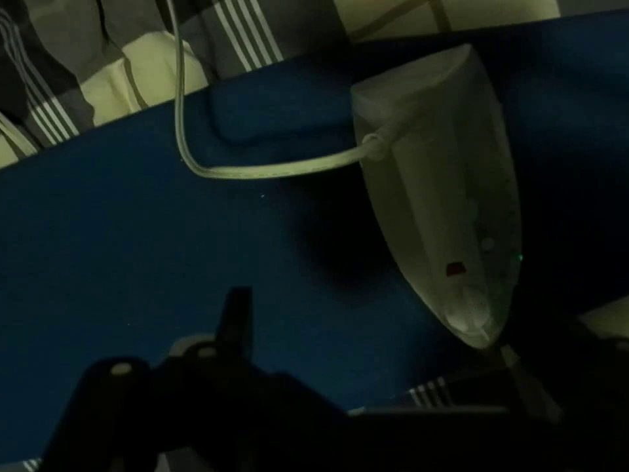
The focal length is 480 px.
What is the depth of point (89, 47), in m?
0.463
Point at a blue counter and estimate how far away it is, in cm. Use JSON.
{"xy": [67, 275], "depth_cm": 52.0}
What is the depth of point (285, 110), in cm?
42.2
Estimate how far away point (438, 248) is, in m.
0.293
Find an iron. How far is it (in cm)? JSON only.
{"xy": [441, 191], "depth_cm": 28.3}
